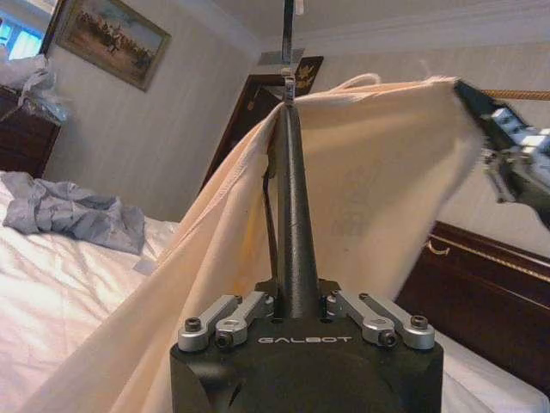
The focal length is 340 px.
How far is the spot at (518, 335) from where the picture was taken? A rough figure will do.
Around 149 centimeters.

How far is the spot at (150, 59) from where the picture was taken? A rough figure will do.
Around 332 centimeters.

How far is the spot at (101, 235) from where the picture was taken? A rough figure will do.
Around 110 centimeters.

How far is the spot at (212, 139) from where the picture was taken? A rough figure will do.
Around 396 centimeters.

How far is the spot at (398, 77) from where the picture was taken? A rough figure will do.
Around 240 centimeters.

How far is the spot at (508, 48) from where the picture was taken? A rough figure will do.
Around 192 centimeters.

